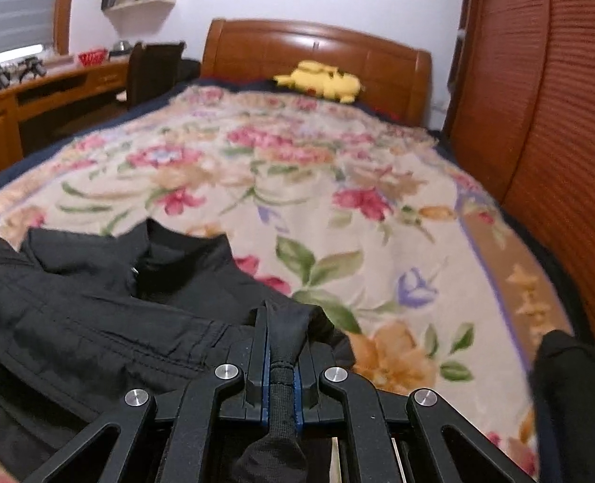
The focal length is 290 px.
is the camera less than 60 cm away from point (x=431, y=55)
A: No
B: Yes
A
In this picture, how far from the camera is point (x=130, y=133)?
A: 84 cm
B: 44 cm
A
Give the depth of point (x=87, y=254) relative to the camera.
A: 32 cm
B: 83 cm
C: 51 cm
D: 20 cm
A
Please determine how far apart point (x=525, y=280) and point (x=81, y=122) are.
A: 188 cm
B: 411 cm
A
Going by depth from the camera, is point (x=161, y=96) the nearer one relative to point (x=355, y=336)?
A: No
B: Yes
A
Determine whether point (x=525, y=280) is positioned at a distance of less than 70 cm from the camera.
A: Yes
B: No
A
In this photo, does point (x=81, y=122) lie less than 300 cm from the point the shot was taken from?
A: Yes
B: No
A
